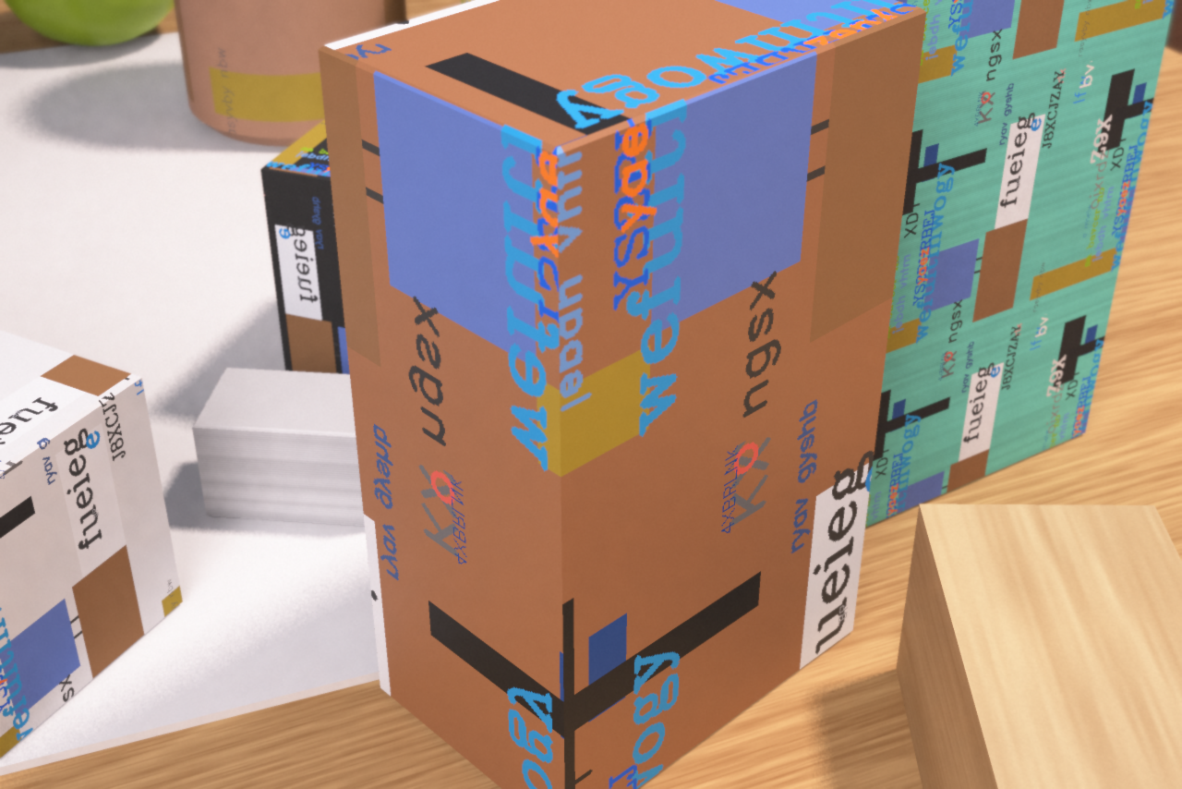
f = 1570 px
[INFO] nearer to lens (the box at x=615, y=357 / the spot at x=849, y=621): box at x=615, y=357
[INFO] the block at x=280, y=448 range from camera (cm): 38.8
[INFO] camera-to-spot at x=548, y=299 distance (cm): 25.0
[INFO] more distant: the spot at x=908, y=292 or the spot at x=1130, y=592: spot at x=908, y=292
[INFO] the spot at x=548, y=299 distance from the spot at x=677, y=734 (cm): 12.1
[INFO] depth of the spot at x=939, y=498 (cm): 41.4
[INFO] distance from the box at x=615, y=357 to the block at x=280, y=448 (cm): 15.0
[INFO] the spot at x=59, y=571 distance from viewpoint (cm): 33.2
